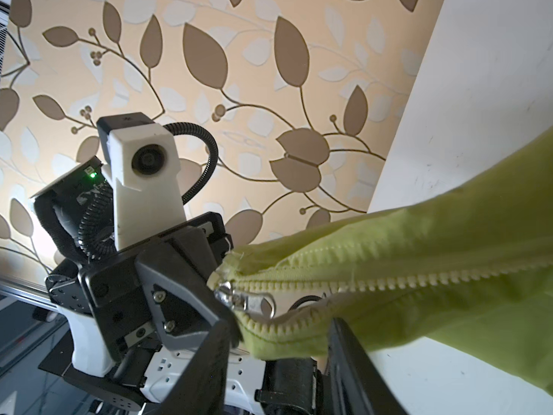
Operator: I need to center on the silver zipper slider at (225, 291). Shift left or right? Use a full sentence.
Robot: To bring the tool in line with the silver zipper slider at (225, 291), nudge it left.
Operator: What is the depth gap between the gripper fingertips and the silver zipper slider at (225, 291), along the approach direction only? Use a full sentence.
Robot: The along-axis distance from the fingertips to the silver zipper slider at (225, 291) works out to 39 millimeters.
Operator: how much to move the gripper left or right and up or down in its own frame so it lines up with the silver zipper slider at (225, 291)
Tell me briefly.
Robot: Move 28 millimeters left and 23 millimeters down.
